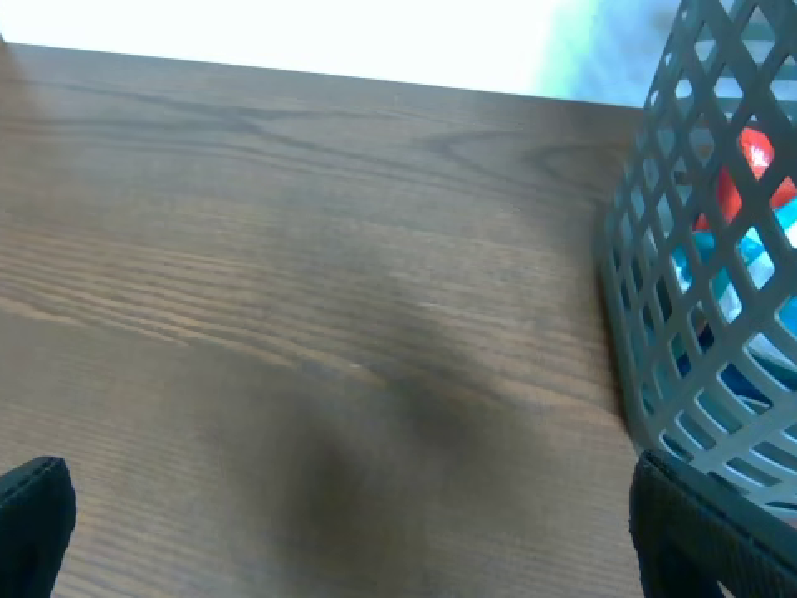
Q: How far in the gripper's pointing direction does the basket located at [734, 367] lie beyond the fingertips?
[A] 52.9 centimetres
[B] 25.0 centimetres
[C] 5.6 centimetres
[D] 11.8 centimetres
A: D
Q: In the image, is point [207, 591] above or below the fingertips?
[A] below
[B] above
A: A
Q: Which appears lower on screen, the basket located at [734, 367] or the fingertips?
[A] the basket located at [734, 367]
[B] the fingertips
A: B
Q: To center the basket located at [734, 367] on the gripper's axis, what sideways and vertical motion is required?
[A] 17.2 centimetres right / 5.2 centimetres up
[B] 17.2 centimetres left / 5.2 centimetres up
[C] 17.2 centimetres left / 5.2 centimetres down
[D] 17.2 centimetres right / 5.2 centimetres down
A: D
